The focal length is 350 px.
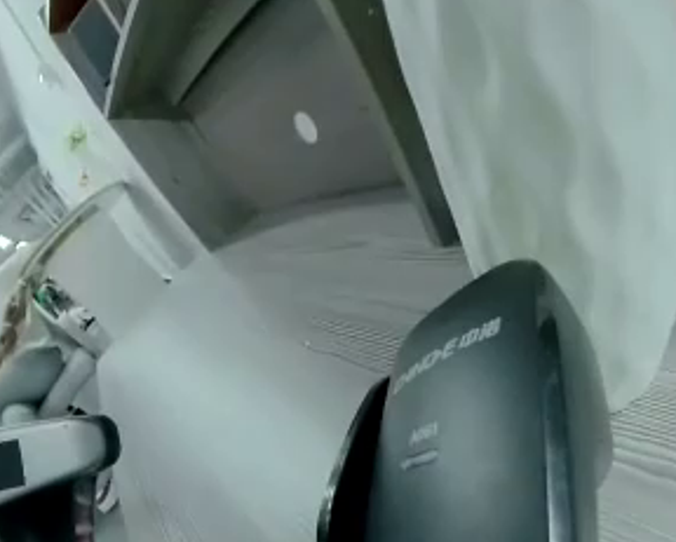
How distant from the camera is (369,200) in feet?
1.588

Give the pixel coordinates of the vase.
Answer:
[533, 87]

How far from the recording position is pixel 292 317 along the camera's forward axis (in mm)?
327

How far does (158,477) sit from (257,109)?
0.533 m

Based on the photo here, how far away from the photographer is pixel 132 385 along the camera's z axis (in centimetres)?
45.5

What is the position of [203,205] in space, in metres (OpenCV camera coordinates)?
(-0.276, -0.139, 0.777)

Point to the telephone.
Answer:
(475, 533)

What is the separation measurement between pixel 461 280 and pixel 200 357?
0.284m

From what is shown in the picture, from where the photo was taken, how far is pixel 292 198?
698mm

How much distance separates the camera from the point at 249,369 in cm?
29.7

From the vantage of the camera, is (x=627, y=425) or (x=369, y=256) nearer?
(x=627, y=425)

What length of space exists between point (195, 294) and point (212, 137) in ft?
1.105

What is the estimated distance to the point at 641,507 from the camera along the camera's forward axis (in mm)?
70

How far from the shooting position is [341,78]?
0.436m

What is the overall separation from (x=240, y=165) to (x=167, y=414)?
20.99 inches

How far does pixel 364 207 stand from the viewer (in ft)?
1.534

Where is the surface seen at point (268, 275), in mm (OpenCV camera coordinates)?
(-83, 4, 452)

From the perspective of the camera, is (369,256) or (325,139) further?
(325,139)

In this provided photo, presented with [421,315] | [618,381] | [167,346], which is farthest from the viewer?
[167,346]
